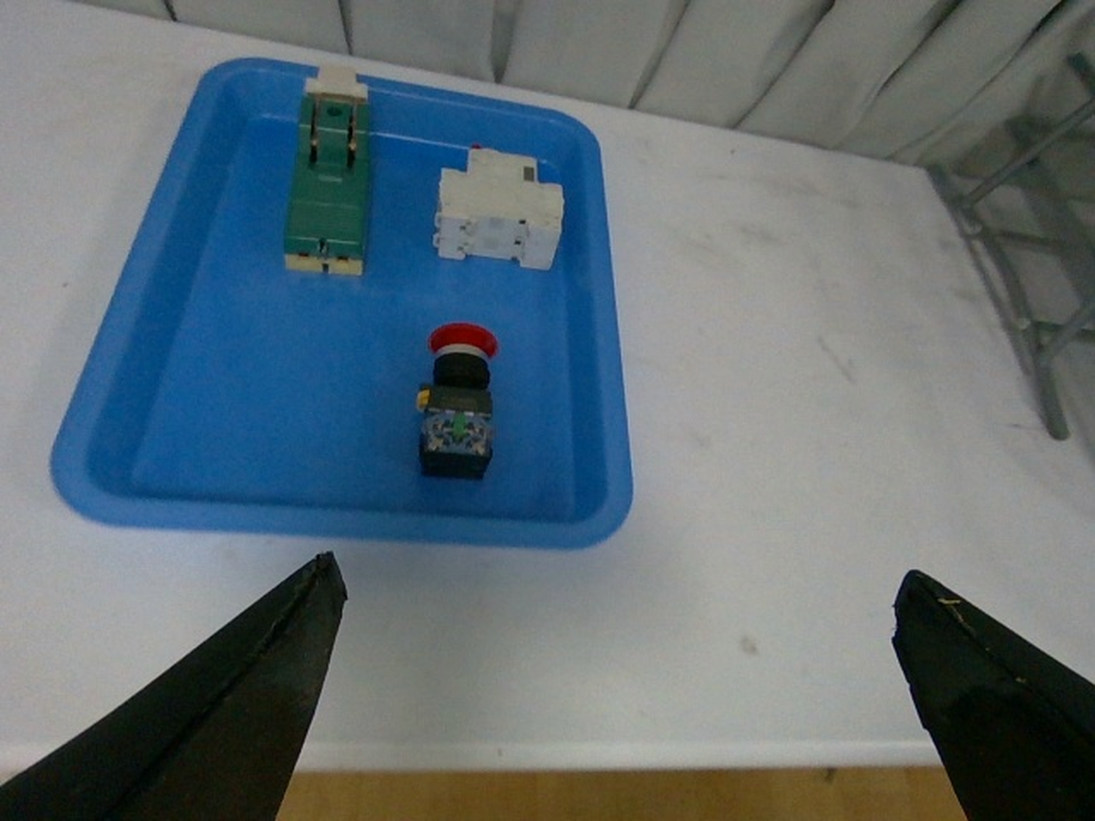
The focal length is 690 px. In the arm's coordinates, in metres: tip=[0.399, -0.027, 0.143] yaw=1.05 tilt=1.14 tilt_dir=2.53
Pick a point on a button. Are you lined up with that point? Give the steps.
Button: at (459, 402)
Going straight down, the gripper lands at: (445, 773)
Offset right in the image ≈ -0.013 m, ignoring height (the point only appears right of the landing spot because of the viewpoint)
Offset up in the image ≈ 0.161 m
Image right, in the arm's axes = (cos(yaw), sin(yaw)) = (cos(1.05), sin(1.05)) = (0.498, 0.867)
Image up, in the arm's axes = (-sin(yaw), cos(yaw)) = (-0.867, 0.498)
Move = offset right × image right + offset up × image up = -0.013 × (0.498, 0.867) + 0.161 × (-0.867, 0.498) = (-0.146, 0.069) m
Target = tip + move = (0.399, -0.027) + (-0.146, 0.069) = (0.253, 0.042) m
Distance to move = √((-0.146)² + 0.069²) = 0.161 m
Lined up (within 0.02 m)? 0.161 ≥ 0.02, so no
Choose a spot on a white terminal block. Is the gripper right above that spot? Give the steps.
White terminal block: at (498, 212)
Going straight down, the gripper lands at: (445, 773)
Offset right in the image ≈ -0.002 m
Offset up in the image ≈ 0.293 m
Image right, in the arm's axes = (cos(yaw), sin(yaw)) = (cos(1.05), sin(1.05)) = (0.498, 0.867)
Image up, in the arm's axes = (-sin(yaw), cos(yaw)) = (-0.867, 0.498)
Move = offset right × image right + offset up × image up = -0.002 × (0.498, 0.867) + 0.293 × (-0.867, 0.498) = (-0.255, 0.144) m
Target = tip + move = (0.399, -0.027) + (-0.255, 0.144) = (0.144, 0.117) m
Distance to move = √((-0.255)² + 0.144²) = 0.293 m
Lined up (within 0.02 m)? 0.293 ≥ 0.02, so no
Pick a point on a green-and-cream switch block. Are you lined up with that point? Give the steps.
Green-and-cream switch block: at (329, 180)
Going straight down, the gripper lands at: (445, 773)
Offset right in the image ≈ -0.102 m
Offset up in the image ≈ 0.301 m
Image right, in the arm's axes = (cos(yaw), sin(yaw)) = (cos(1.05), sin(1.05)) = (0.498, 0.867)
Image up, in the arm's axes = (-sin(yaw), cos(yaw)) = (-0.867, 0.498)
Move = offset right × image right + offset up × image up = -0.102 × (0.498, 0.867) + 0.301 × (-0.867, 0.498) = (-0.312, 0.061) m
Target = tip + move = (0.399, -0.027) + (-0.312, 0.061) = (0.087, 0.034) m
Distance to move = √((-0.312)² + 0.061²) = 0.318 m
Lined up (within 0.02 m)? 0.318 ≥ 0.02, so no
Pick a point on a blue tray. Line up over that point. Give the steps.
Blue tray: at (207, 413)
Going straight down, the gripper lands at: (445, 773)
Offset right in the image ≈ -0.138 m
Offset up in the image ≈ 0.157 m
Image right, in the arm's axes = (cos(yaw), sin(yaw)) = (cos(1.05), sin(1.05)) = (0.498, 0.867)
Image up, in the arm's axes = (-sin(yaw), cos(yaw)) = (-0.867, 0.498)
Move = offset right × image right + offset up × image up = -0.138 × (0.498, 0.867) + 0.157 × (-0.867, 0.498) = (-0.205, -0.041) m
Target = tip + move = (0.399, -0.027) + (-0.205, -0.041) = (0.194, -0.068) m
Distance to move = √((-0.205)² + (-0.041)²) = 0.209 m
Lined up before moving (within 0.02 m)? 0.209 ≥ 0.02, so no
